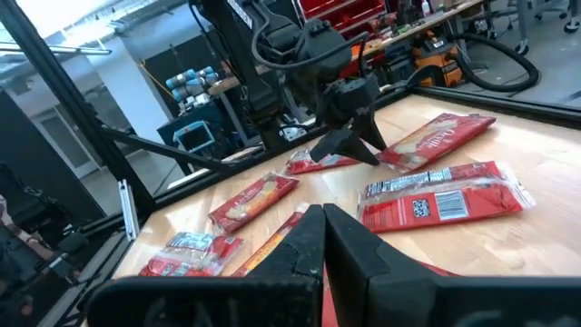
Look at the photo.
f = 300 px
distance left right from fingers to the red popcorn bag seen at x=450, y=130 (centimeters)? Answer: Maybe 23.3 cm right.
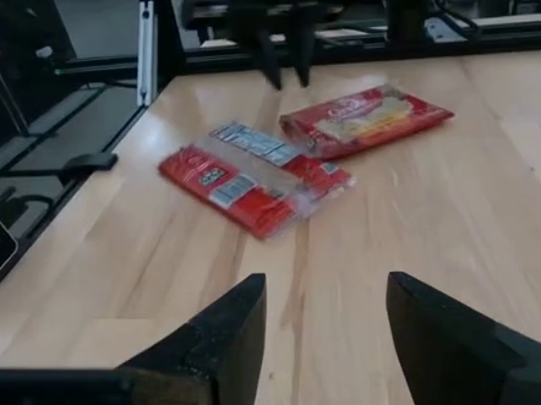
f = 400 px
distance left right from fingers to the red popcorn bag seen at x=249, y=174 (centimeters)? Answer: Maybe 4.4 cm left.
